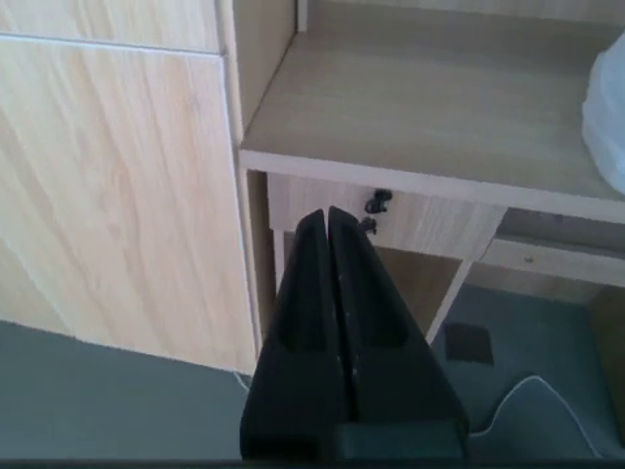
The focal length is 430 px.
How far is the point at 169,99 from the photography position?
433 millimetres

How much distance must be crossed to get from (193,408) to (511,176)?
0.771 meters

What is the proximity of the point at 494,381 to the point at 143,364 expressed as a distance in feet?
2.776

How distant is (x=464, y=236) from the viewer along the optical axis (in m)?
0.554

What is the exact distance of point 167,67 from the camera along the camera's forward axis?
1.337 feet

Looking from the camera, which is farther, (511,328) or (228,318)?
(511,328)

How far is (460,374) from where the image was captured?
41.88 inches

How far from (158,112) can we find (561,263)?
1.750 feet

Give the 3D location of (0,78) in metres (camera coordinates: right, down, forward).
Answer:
(-0.342, -0.171, 0.438)

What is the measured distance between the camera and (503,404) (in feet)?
3.357

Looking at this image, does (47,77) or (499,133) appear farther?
(499,133)

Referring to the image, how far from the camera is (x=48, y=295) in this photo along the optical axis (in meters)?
0.779

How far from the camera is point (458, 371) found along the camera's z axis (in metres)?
1.066

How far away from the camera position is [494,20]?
2.470 feet

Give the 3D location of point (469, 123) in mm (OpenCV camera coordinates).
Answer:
(198, -140, 549)

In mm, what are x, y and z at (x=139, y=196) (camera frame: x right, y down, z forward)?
(-228, -50, 541)

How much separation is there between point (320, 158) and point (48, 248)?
487 millimetres

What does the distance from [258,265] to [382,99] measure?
302mm

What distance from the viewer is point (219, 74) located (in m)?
0.407

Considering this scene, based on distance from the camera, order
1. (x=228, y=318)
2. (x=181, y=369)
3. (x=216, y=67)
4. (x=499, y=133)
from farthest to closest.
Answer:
(x=181, y=369) > (x=228, y=318) > (x=499, y=133) > (x=216, y=67)

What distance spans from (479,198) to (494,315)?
2.598 ft

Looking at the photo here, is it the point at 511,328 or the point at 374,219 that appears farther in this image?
the point at 511,328

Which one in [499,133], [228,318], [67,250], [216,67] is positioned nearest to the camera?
[216,67]
